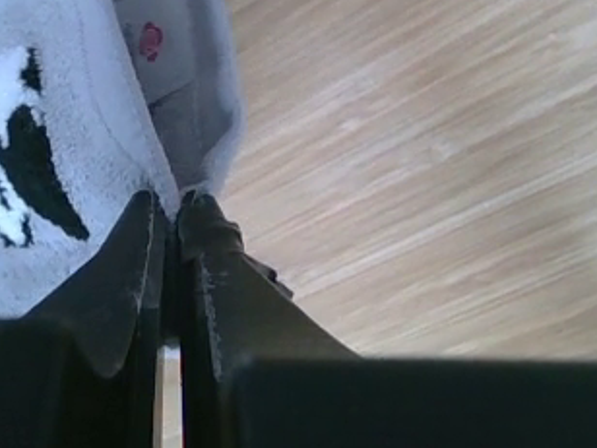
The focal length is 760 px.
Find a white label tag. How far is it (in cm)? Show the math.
Location: (154, 16)
Edge pixels: (127, 45), (189, 25)
Size in the image = √((189 − 127)² + (45 − 25)²) = 65 px
Actual size ≈ 1.9 cm
Depth = focal length × actual size ÷ size in the image = 760 × 1.9 ÷ 65 = 22.2 cm
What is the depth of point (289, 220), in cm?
23.5
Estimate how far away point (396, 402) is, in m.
0.033
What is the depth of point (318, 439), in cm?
3.2
